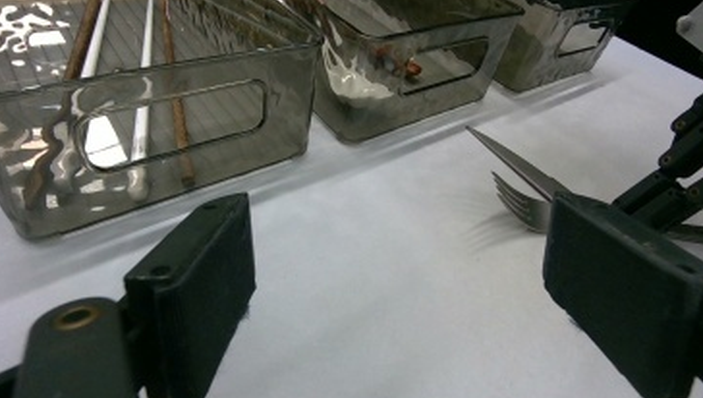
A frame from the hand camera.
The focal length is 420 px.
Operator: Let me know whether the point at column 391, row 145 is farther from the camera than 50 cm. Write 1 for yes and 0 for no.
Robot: 0
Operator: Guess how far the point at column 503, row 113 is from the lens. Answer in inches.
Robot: I'd say 13.5 in.
